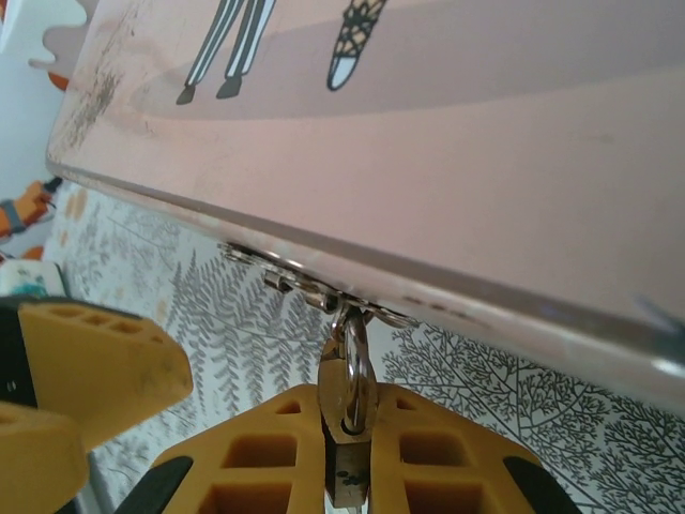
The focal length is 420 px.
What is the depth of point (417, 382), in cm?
14.2
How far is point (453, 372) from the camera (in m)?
0.14
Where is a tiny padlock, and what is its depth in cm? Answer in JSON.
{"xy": [348, 391], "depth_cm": 7.8}
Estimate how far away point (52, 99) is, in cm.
53.7
